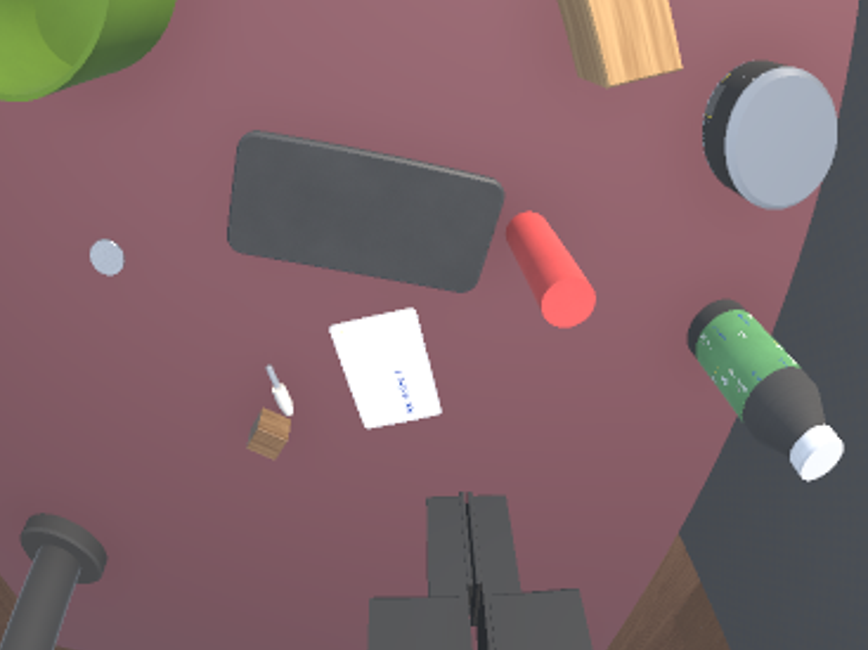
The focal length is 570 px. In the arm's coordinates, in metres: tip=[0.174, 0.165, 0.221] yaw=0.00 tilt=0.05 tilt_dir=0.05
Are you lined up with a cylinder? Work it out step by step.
Cylinder: pixel (549, 270)
Going straight down, the gripper lands at: (415, 209)
Offset right in the picture ≈ 0.057 m
Offset up in the picture ≈ -0.008 m
Picture right, in the arm's axes = (cos(yaw), sin(yaw)) = (cos(0.00), sin(0.00)) = (1.000, 0.000)
Picture up, in the arm's axes = (-sin(yaw), cos(yaw)) = (0.000, 1.000)
Move = offset right · picture right + offset up · picture up = 0.057 · (1.000, 0.000) + (-0.008) · (0.000, 1.000) = (0.057, -0.008) m
New position = tip + move = (0.174, 0.165) + (0.057, -0.008) = (0.231, 0.157) m
Length of the move = √(0.057² + (-0.008)²) = 0.058 m
Lined up (within 0.02 m)? 0.058 ≥ 0.02, so no
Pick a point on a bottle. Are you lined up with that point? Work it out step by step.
Bottle: pixel (765, 386)
Going straight down, the gripper lands at: (415, 209)
Offset right in the picture ≈ 0.193 m
Offset up in the picture ≈ -0.076 m
Picture right, in the arm's axes = (cos(yaw), sin(yaw)) = (cos(0.00), sin(0.00)) = (1.000, 0.000)
Picture up, in the arm's axes = (-sin(yaw), cos(yaw)) = (0.000, 1.000)
Move = offset right · picture right + offset up · picture up = 0.193 · (1.000, 0.000) + (-0.076) · (0.000, 1.000) = (0.193, -0.076) m
New position = tip + move = (0.174, 0.165) + (0.193, -0.076) = (0.367, 0.089) m
Length of the move = √(0.193² + (-0.076)²) = 0.207 m
Lined up (within 0.02 m)? 0.207 ≥ 0.02, so no
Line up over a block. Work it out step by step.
Block: pixel (618, 20)
Going straight down, the gripper lands at: (415, 209)
Offset right in the picture ≈ 0.089 m
Offset up in the picture ≈ 0.105 m
Picture right, in the arm's axes = (cos(yaw), sin(yaw)) = (cos(0.00), sin(0.00)) = (1.000, 0.000)
Picture up, in the arm's axes = (-sin(yaw), cos(yaw)) = (0.000, 1.000)
Move = offset right · picture right + offset up · picture up = 0.089 · (1.000, 0.000) + 0.105 · (0.000, 1.000) = (0.089, 0.105) m
New position = tip + move = (0.174, 0.165) + (0.089, 0.105) = (0.263, 0.270) m
Length of the move = √(0.089² + 0.105²) = 0.138 m
Lined up before moving (within 0.02 m)? 0.138 ≥ 0.02, so no
